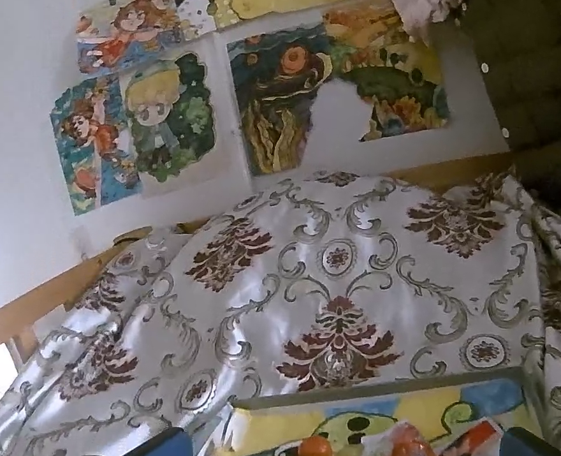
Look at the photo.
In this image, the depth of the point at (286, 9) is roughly 1162 millimeters.
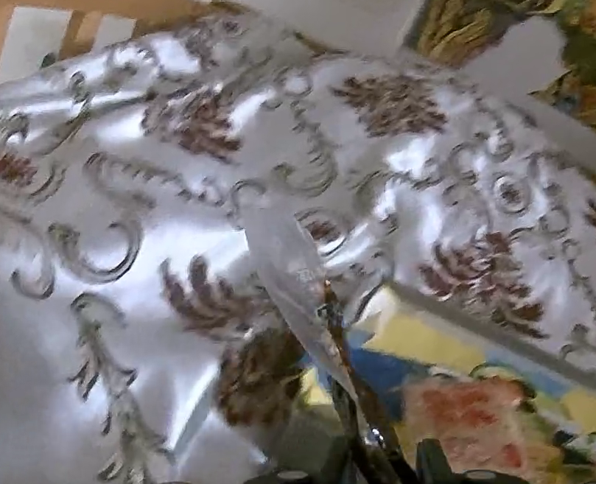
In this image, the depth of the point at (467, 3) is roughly 1047 millimeters.
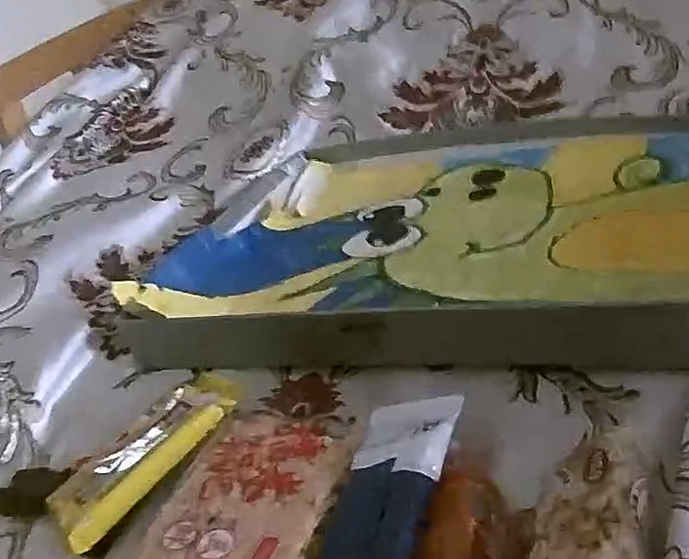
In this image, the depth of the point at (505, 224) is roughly 450 millimeters.
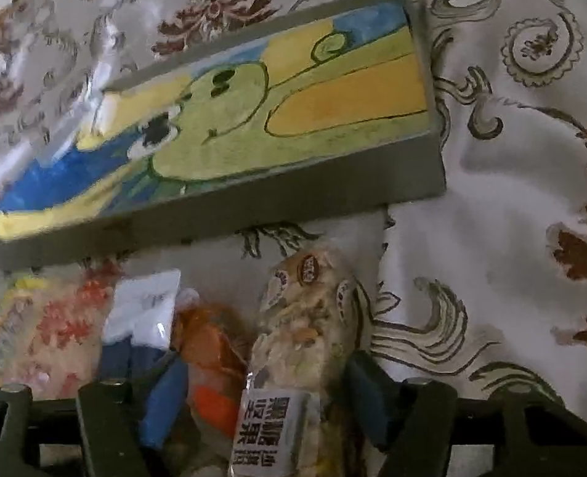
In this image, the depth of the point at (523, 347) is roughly 152 millimeters.
